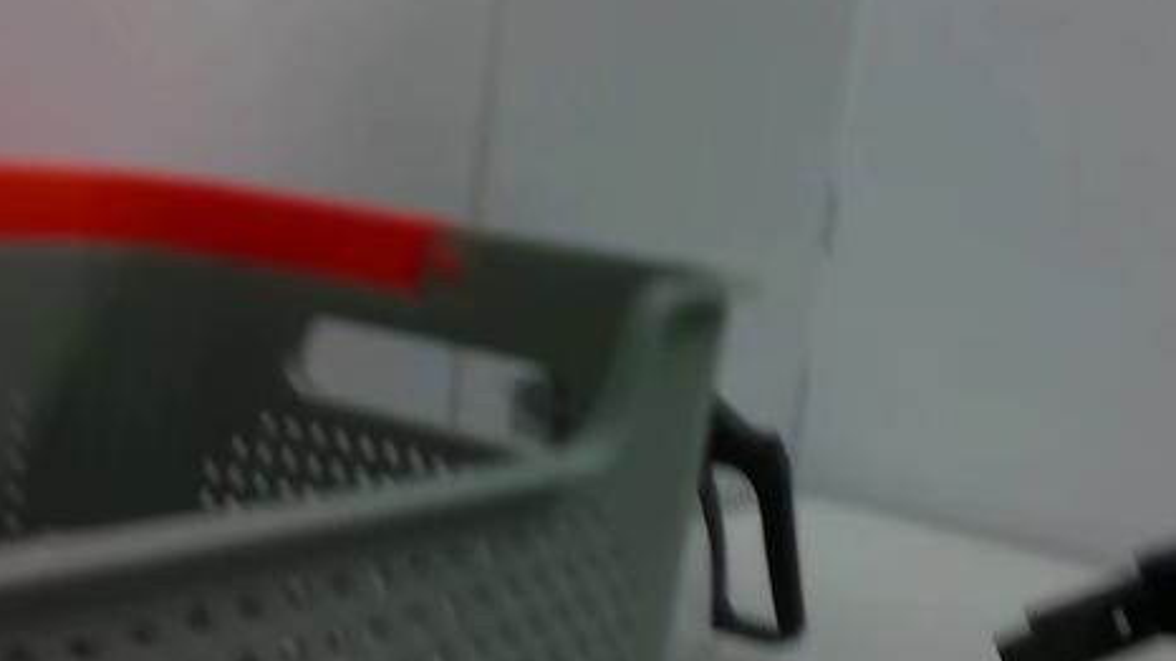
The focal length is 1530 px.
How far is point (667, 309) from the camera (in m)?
0.33
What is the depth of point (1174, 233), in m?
0.90
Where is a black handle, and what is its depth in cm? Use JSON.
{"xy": [750, 450], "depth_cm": 62.6}
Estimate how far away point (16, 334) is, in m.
0.48
